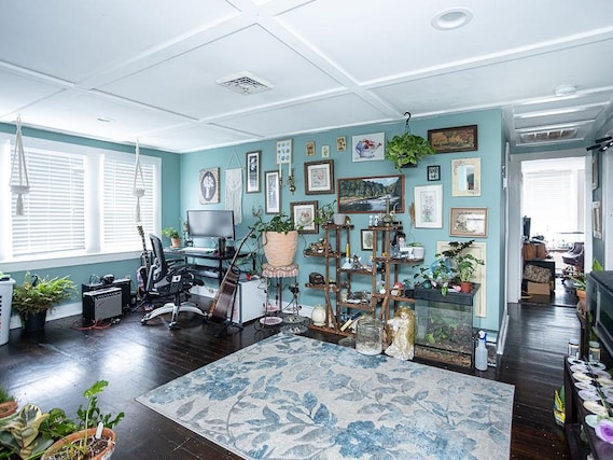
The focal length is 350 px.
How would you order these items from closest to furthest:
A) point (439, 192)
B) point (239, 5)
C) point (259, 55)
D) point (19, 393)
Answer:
point (239, 5)
point (259, 55)
point (19, 393)
point (439, 192)

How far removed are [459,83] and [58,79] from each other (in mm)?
3038

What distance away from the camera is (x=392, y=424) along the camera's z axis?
2.12 metres

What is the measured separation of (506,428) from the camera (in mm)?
2069

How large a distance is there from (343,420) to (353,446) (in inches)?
9.7

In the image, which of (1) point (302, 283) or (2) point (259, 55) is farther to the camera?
(1) point (302, 283)

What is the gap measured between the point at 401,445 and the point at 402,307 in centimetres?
158

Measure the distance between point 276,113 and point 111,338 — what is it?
9.59ft

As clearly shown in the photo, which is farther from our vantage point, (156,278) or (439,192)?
(156,278)

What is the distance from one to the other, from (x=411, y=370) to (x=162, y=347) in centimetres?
239

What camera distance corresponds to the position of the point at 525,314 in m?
4.47

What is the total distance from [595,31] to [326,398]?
2.77 metres

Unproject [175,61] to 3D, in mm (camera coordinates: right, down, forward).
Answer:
(-866, -1112, 2320)

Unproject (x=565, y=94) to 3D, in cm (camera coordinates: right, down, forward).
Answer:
(212, -111, 274)

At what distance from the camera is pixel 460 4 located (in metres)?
1.63

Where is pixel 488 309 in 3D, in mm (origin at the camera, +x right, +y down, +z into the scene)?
(1790, 782, 3317)

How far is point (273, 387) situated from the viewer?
262cm

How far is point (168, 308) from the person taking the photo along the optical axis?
434 centimetres

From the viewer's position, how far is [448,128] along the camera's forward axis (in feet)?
11.2

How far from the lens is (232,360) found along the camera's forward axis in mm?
3135

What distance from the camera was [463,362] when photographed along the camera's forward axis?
9.71 feet

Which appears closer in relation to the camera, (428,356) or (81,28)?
(81,28)

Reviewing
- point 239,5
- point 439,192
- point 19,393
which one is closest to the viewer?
point 239,5
